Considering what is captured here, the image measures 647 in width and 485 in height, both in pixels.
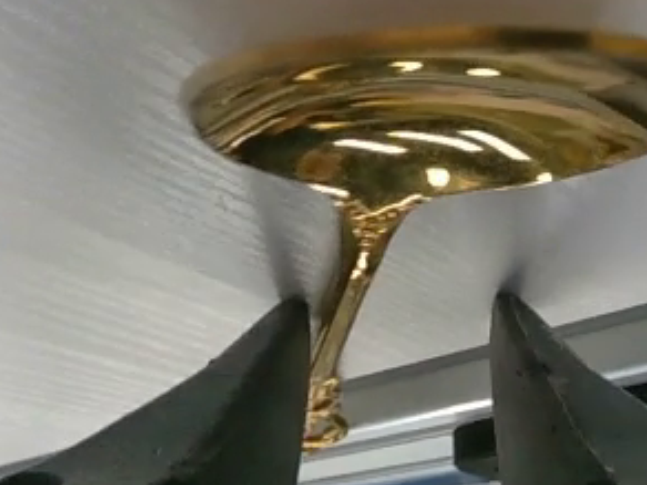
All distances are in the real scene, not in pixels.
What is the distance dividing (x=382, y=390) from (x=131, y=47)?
136 mm

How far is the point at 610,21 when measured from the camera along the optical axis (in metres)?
0.078

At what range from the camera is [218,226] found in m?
0.119

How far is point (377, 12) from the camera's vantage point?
7.8cm

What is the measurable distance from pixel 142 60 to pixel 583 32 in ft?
0.140

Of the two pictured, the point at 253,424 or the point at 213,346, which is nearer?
the point at 253,424

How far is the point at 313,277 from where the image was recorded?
5.32 inches

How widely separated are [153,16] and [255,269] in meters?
0.058

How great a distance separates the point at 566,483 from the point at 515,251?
0.169 feet

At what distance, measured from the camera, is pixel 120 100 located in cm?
9.3

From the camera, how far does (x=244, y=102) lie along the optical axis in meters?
0.089

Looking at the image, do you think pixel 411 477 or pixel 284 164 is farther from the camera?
pixel 411 477

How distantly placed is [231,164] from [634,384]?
0.116 meters

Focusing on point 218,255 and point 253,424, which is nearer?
point 253,424

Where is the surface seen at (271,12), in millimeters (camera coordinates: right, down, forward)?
(-5, -21, 79)

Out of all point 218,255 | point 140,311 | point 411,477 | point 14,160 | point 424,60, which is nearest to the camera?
point 424,60

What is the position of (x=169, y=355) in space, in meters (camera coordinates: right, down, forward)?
(-0.029, 0.022, 0.173)

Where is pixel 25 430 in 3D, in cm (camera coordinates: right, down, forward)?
(-7.5, 4.8, 23.3)

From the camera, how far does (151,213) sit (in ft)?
0.383

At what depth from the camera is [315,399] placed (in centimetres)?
18.5

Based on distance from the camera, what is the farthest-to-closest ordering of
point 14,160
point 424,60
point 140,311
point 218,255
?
point 140,311 > point 218,255 > point 14,160 > point 424,60

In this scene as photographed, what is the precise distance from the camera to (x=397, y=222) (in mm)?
111
